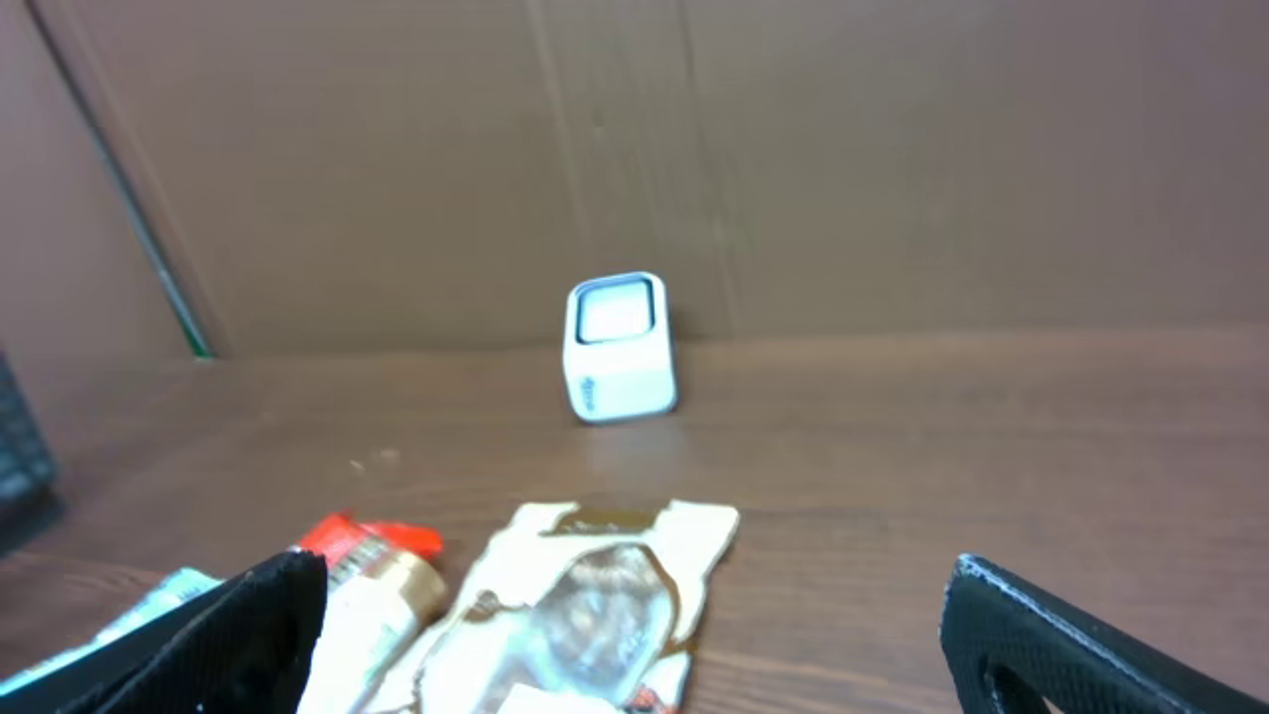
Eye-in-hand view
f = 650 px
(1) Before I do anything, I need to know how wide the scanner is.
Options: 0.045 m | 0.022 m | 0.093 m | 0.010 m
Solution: 0.093 m
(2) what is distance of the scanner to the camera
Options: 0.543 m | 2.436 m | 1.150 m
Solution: 0.543 m
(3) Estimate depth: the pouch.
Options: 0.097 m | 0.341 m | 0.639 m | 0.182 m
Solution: 0.341 m
